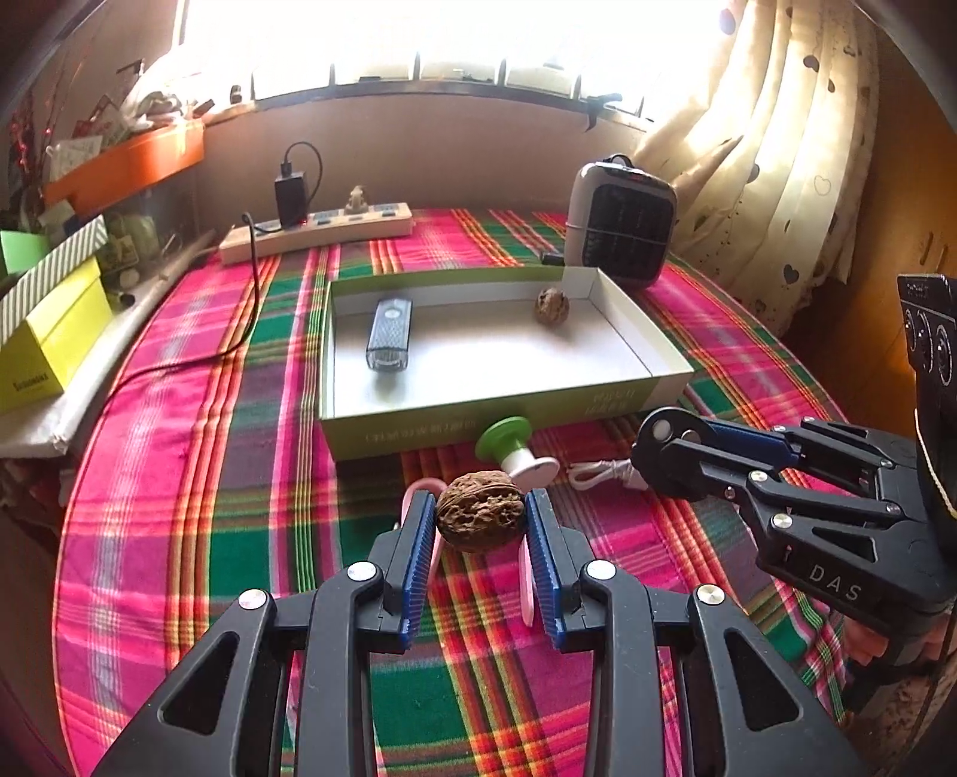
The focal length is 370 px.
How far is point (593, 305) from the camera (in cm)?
33.0
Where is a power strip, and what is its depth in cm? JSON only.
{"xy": [327, 228], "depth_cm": 38.1}
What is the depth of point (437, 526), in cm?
11.4
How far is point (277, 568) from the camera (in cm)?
14.6
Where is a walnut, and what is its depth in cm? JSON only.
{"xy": [479, 511], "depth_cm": 10.9}
